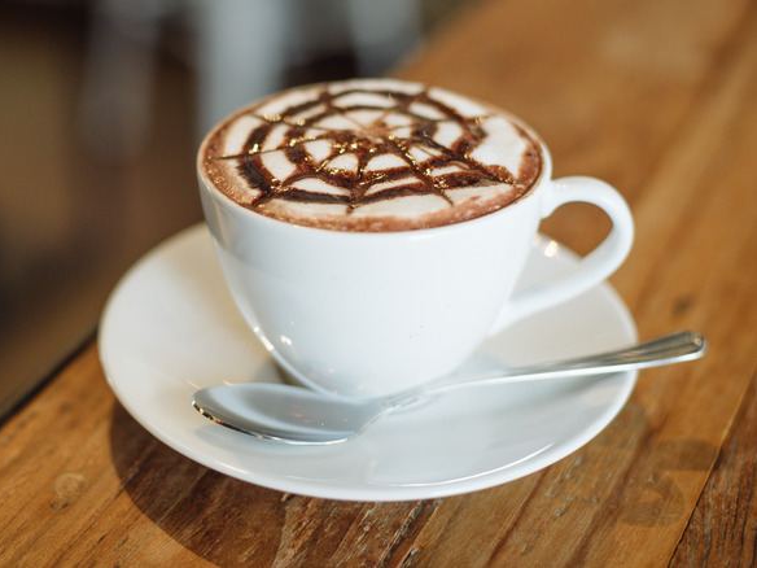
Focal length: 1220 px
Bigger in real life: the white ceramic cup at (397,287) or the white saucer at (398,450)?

The white saucer.

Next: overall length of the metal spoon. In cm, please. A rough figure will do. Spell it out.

Fourteen centimetres.

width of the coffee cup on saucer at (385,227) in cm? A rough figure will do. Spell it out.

Eight centimetres.

